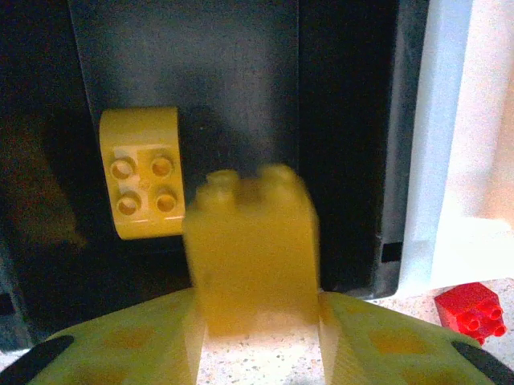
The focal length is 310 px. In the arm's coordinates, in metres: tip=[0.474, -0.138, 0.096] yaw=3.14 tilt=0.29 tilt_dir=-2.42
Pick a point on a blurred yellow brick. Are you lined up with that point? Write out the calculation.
Blurred yellow brick: pixel (253, 241)
Where the gripper would land: (261, 306)
Gap right in the image ≈ -0.003 m
Gap up in the image ≈ 0.025 m
Image right, in the arm's axes = (cos(yaw), sin(yaw)) = (cos(3.14), sin(3.14)) = (-1.000, 0.002)
Image up, in the arm's axes = (-sin(yaw), cos(yaw)) = (-0.002, -1.000)
Move = gap right × image right + gap up × image up = -0.003 × (-1.000, 0.002) + 0.025 × (-0.002, -1.000) = (0.003, -0.025) m
Target = tip + move = (0.474, -0.138) + (0.003, -0.025) = (0.477, -0.163) m
Length of the move = √(0.003² + (-0.025)²) = 0.025 m
Lined up (within 0.02 m)? 0.025 ≥ 0.02, so no
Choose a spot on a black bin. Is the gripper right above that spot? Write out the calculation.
Black bin: pixel (242, 80)
Where the gripper would land: (261, 306)
Gap right in the image ≈ 0.008 m, ignoring height (the point only appears left of the landing spot because of the viewpoint)
Gap up in the image ≈ 0.068 m
Image right, in the arm's axes = (cos(yaw), sin(yaw)) = (cos(3.14), sin(3.14)) = (-1.000, 0.002)
Image up, in the arm's axes = (-sin(yaw), cos(yaw)) = (-0.002, -1.000)
Move = gap right × image right + gap up × image up = 0.008 × (-1.000, 0.002) + 0.068 × (-0.002, -1.000) = (-0.008, -0.068) m
Target = tip + move = (0.474, -0.138) + (-0.008, -0.068) = (0.466, -0.206) m
Length of the move = √((-0.008)² + (-0.068)²) = 0.068 m
Lined up (within 0.02 m)? 0.068 ≥ 0.02, so no
